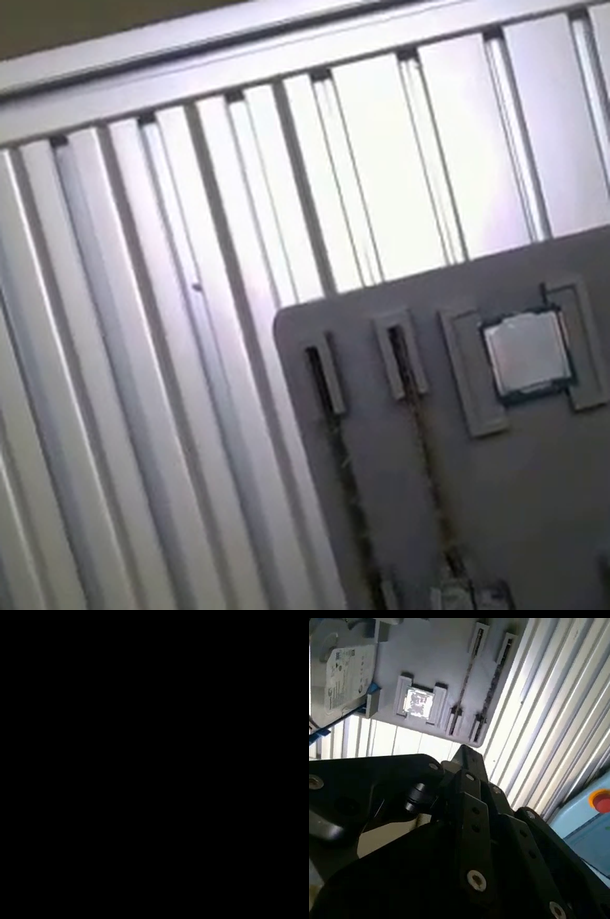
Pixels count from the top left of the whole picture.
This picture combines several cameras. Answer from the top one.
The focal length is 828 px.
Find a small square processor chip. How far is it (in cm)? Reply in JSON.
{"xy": [527, 354], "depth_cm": 35.6}
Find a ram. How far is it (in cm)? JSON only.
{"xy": [347, 483], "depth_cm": 36.7}
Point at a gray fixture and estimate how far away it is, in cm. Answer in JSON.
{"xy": [554, 498], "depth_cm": 37.2}
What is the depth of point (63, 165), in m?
0.365
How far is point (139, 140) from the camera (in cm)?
36.2
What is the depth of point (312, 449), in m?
0.367
